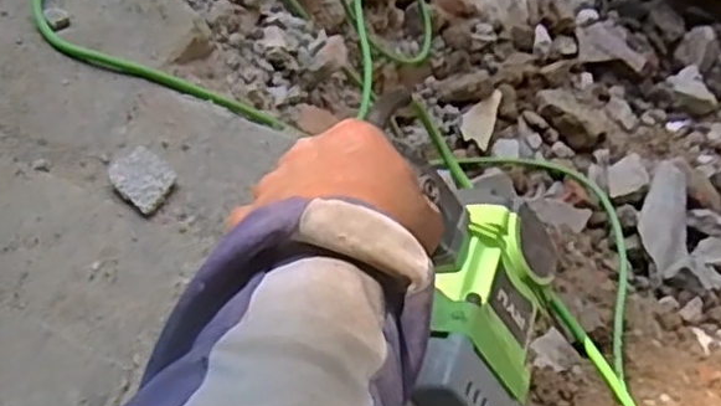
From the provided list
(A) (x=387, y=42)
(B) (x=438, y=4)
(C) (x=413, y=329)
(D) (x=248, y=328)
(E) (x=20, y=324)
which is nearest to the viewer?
(D) (x=248, y=328)

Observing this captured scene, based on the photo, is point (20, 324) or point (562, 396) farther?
point (562, 396)

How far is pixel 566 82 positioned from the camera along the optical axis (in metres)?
1.23

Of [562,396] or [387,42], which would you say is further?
[387,42]

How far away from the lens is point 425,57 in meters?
1.10

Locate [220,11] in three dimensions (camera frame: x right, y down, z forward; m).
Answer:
(-0.132, -0.177, 0.714)

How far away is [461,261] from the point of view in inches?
19.71

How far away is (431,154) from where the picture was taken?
3.420ft

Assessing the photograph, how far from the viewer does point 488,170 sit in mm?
1070

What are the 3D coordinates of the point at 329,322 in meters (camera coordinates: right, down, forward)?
(-0.010, 0.039, 0.247)

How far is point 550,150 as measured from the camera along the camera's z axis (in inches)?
44.76

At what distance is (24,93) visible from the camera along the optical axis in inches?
22.26

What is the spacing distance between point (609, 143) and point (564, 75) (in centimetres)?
13.8

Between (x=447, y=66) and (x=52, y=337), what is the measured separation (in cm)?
76.9

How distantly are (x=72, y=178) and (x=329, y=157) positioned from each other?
0.846 feet

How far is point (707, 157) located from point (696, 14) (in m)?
0.26

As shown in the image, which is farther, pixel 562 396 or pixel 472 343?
pixel 562 396

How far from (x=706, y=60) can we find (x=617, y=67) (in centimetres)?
16.7

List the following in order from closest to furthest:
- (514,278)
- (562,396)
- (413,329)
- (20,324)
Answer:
(413,329), (20,324), (514,278), (562,396)

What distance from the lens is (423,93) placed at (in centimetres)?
109.8

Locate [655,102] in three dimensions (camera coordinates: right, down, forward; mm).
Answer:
(431, -144, 1242)

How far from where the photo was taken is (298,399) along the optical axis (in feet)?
0.69

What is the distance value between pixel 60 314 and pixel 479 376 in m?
0.26
